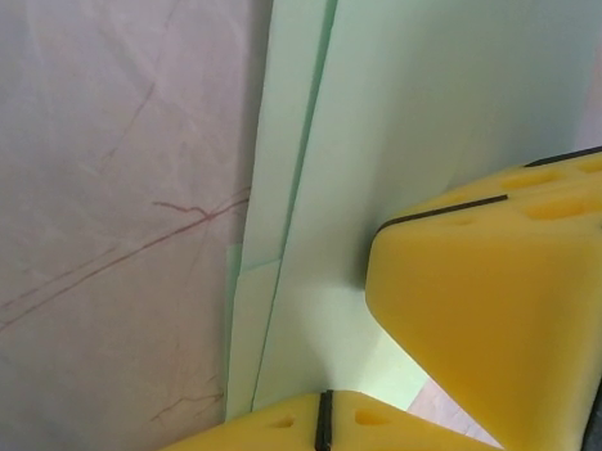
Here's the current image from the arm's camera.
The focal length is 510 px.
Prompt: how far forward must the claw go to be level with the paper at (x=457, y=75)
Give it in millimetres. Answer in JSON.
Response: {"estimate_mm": 23}

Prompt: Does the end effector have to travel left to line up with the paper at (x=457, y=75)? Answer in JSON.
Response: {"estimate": false}

